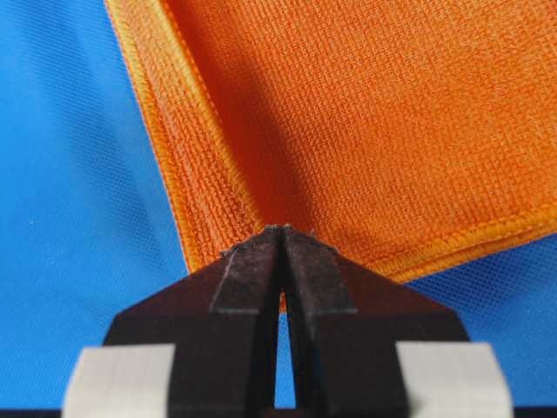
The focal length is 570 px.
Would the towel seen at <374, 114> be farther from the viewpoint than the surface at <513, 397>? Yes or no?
yes
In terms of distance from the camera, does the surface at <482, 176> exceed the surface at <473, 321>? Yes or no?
yes
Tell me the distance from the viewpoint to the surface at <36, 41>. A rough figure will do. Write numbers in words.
twenty-two centimetres
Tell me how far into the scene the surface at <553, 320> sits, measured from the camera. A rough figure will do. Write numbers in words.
eighteen centimetres
